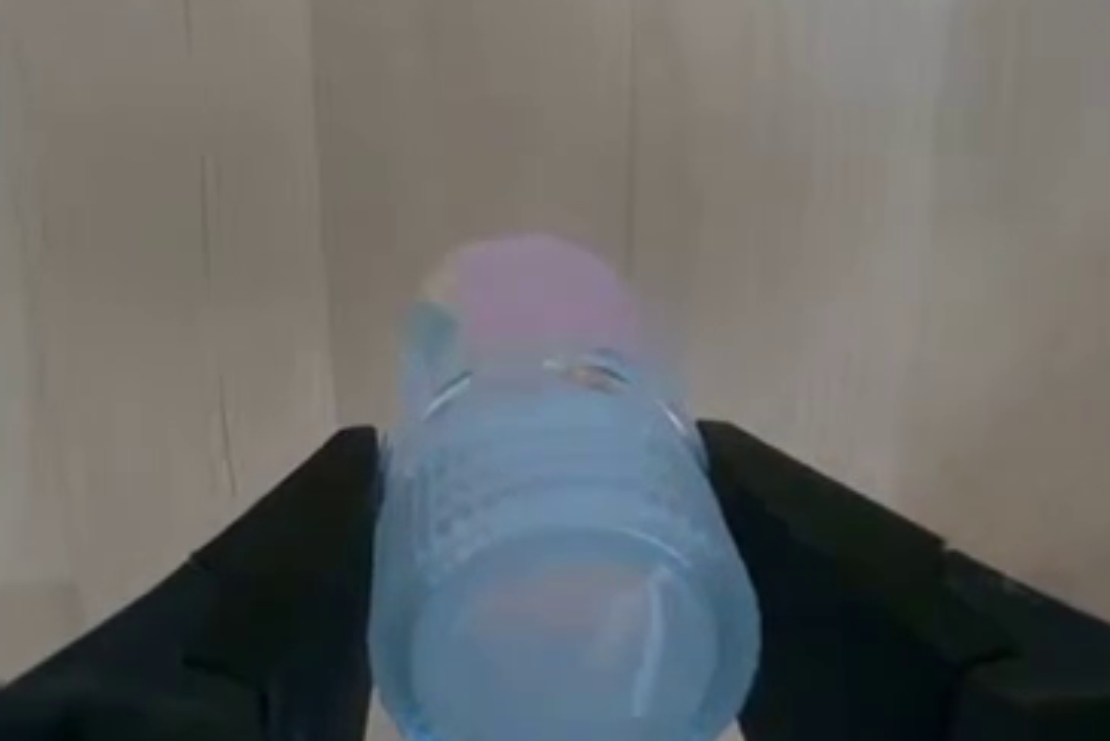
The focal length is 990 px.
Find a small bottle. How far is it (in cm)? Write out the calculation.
Position in the image: (562, 602)
Opposite edges: (382, 518), (721, 518)
Apparent size = 721 − 382 = 339 px
True size ≈ 2.8 cm
Depth = focal length × true size ÷ apparent size = 990 × 2.8 ÷ 339 = 8.2 cm
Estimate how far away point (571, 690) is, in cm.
7.9
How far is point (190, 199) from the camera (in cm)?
15.1
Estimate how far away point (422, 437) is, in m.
0.091
